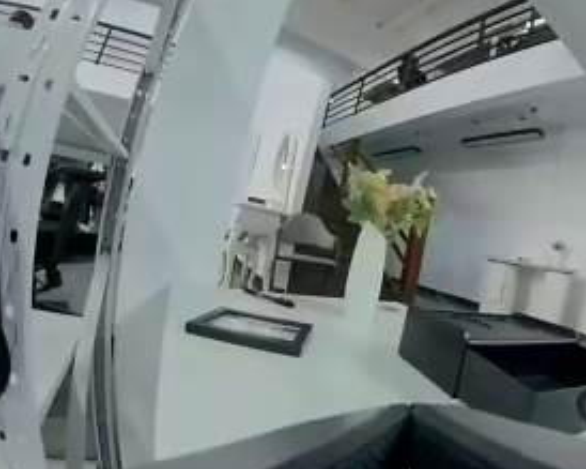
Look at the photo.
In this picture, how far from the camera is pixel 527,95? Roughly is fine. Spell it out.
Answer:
two hundred thirty-nine centimetres
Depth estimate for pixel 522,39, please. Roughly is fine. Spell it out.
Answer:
two hundred fifty-eight centimetres
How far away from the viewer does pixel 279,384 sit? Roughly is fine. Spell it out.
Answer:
thirty-two centimetres
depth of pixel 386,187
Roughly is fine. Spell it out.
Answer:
sixty-two centimetres
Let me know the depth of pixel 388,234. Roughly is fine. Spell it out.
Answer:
sixty-five centimetres
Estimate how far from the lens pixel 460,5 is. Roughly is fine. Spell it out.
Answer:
three hundred sixty-four centimetres
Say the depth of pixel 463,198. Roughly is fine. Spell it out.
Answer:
four hundred ten centimetres
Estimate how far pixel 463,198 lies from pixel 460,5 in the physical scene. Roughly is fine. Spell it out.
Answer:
two hundred eighty-six centimetres
